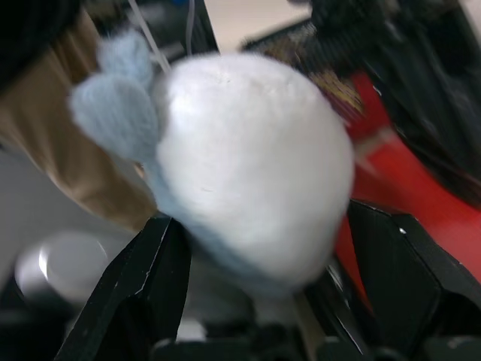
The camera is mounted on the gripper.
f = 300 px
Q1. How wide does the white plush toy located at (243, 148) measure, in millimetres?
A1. A grasp on the white plush toy located at (243, 148) requires a jaw opening of about 54 millimetres.

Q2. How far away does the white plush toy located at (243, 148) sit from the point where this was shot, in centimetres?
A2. Looking through the camera, the white plush toy located at (243, 148) is about 7.2 centimetres away.

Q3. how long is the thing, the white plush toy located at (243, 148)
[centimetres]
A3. The true length of the white plush toy located at (243, 148), not its pixel size, is 8.5 centimetres.

